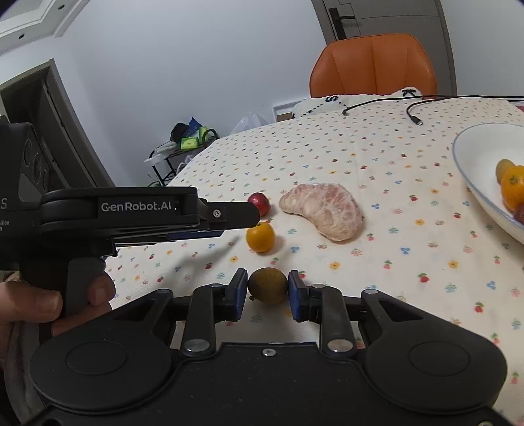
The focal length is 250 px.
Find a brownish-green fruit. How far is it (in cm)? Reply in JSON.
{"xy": [266, 283], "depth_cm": 13.1}
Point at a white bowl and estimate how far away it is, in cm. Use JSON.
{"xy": [475, 170], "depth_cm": 16.6}
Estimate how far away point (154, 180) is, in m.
2.177
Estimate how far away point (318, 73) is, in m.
0.781
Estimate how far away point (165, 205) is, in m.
0.108
